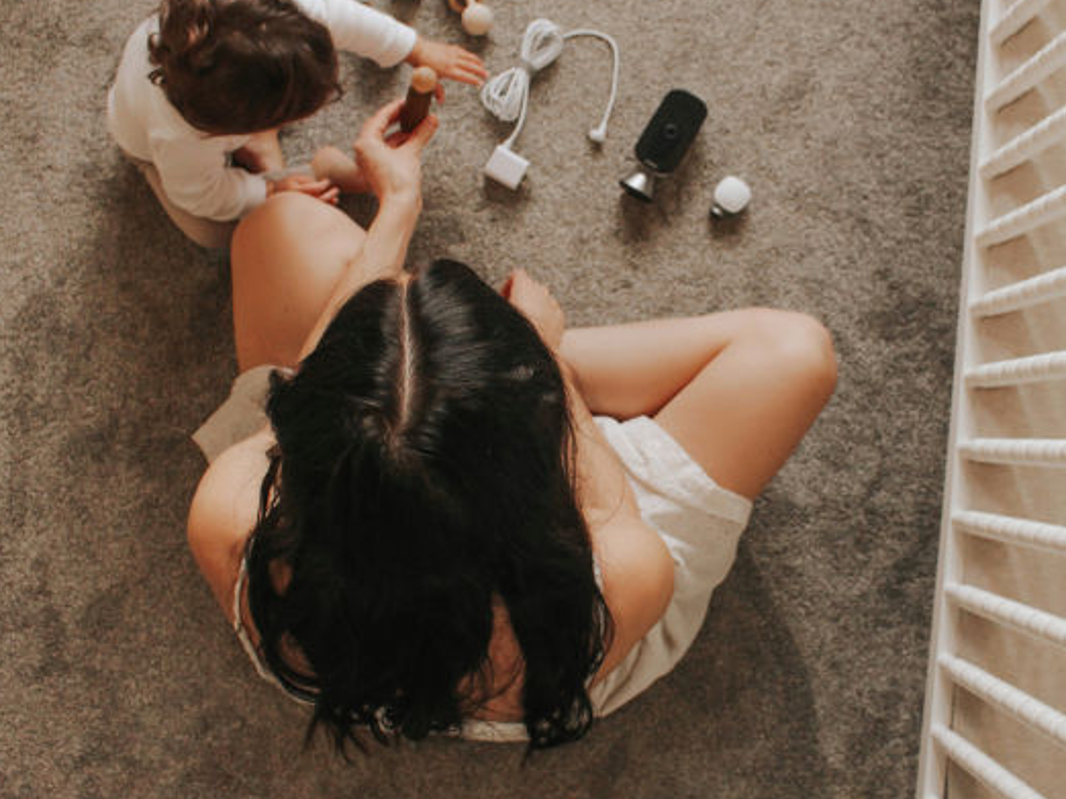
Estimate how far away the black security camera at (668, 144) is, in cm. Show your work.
Edge pixels: (694, 94), (632, 197)
Real span ≈ 15.6 cm
Span in the image = √((694 - 632)² + (197 - 94)²) = 120 px
Focal length ≈ 930 px
Depth = focal length × real span / span in the image = 930 × 15.6 / 120 = 120.9 cm
